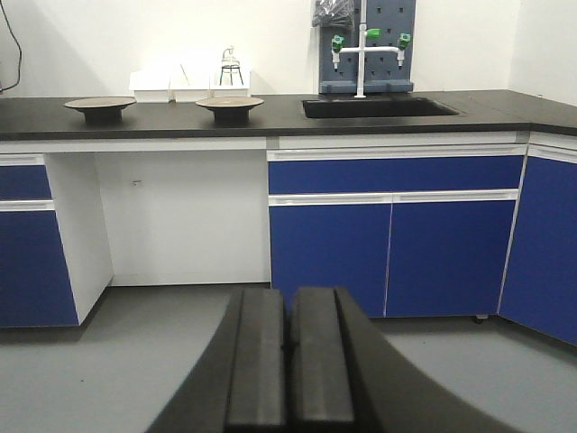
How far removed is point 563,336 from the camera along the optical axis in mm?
1396

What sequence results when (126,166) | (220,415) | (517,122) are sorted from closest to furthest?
(220,415), (517,122), (126,166)

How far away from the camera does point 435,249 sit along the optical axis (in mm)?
1483

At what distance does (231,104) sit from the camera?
150.6 centimetres

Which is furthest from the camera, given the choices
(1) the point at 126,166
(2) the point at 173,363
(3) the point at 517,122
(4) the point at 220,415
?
(1) the point at 126,166

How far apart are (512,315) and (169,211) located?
4.325 ft

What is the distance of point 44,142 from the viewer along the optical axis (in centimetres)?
132.5

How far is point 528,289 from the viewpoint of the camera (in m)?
1.456

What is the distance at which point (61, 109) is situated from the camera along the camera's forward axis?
1.693 m

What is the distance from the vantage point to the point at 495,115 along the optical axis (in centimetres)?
142.8

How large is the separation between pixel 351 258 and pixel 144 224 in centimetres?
87.3

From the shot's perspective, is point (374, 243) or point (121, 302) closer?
point (374, 243)

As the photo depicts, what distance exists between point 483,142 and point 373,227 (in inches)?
16.61

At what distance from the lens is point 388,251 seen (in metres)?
1.485

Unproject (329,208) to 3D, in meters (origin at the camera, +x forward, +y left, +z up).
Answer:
(1.430, -0.132, -0.021)

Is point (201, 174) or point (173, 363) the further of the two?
point (201, 174)

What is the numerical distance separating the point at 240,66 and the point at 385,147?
81.2cm

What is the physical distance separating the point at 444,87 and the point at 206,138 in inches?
48.67

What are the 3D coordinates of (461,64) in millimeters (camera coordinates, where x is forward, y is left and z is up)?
(2010, -773, 617)

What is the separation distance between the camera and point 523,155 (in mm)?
1378

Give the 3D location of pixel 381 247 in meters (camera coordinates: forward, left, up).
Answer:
(1.478, -0.309, -0.151)

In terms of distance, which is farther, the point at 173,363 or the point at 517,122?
the point at 173,363

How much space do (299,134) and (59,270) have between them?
3.026 feet
